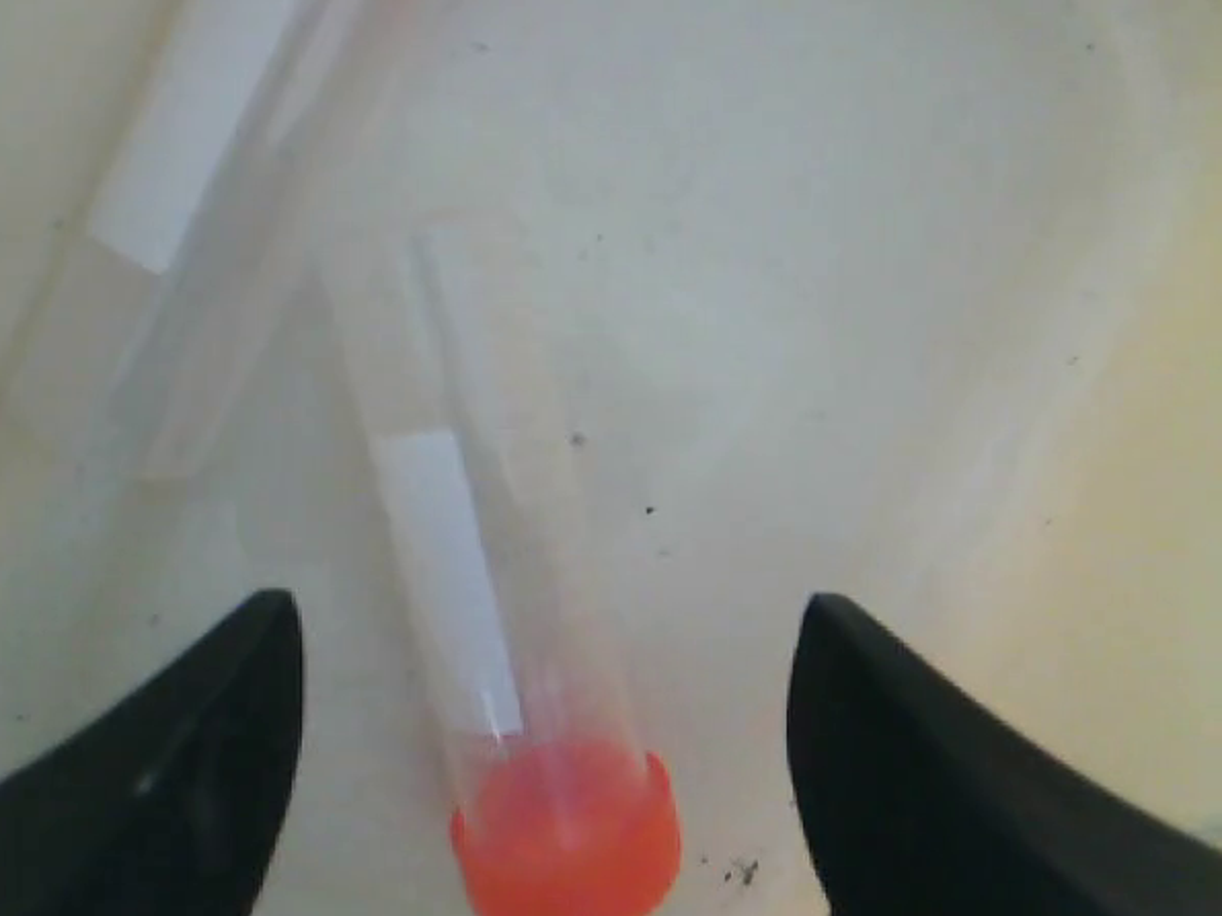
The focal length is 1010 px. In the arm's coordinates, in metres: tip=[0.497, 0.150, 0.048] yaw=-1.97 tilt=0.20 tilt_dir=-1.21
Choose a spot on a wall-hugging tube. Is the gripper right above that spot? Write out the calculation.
Wall-hugging tube: pixel (576, 769)
Going straight down, the gripper lands at: (521, 554)
Error right in the picture ≈ 0.009 m
Error up in the picture ≈ -0.033 m
Picture right, in the arm's axes = (cos(yaw), sin(yaw)) = (cos(-1.97), sin(-1.97)) = (-0.389, -0.921)
Picture up, in the arm's axes = (-sin(yaw), cos(yaw)) = (0.921, -0.389)
Move = error right * picture right + error up * picture up = 0.009 * (-0.389, -0.921) + (-0.033) * (0.921, -0.389) = (-0.034, 0.005) m
Goal = tip + move = (0.497, 0.150) + (-0.034, 0.005) = (0.463, 0.155) m
Length of the move = sqrt((-0.034)^2 + 0.005^2) = 0.034 m
Lined up (within 0.02 m)? 0.034 >= 0.02, so no
